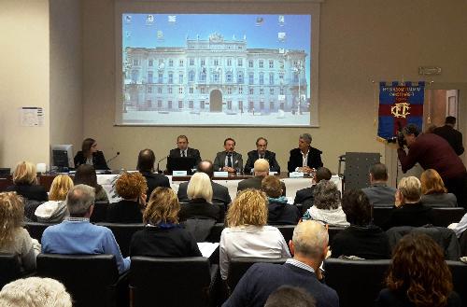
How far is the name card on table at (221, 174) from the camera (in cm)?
822.7
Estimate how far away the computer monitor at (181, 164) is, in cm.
846.9
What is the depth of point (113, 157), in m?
10.797
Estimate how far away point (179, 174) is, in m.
8.227
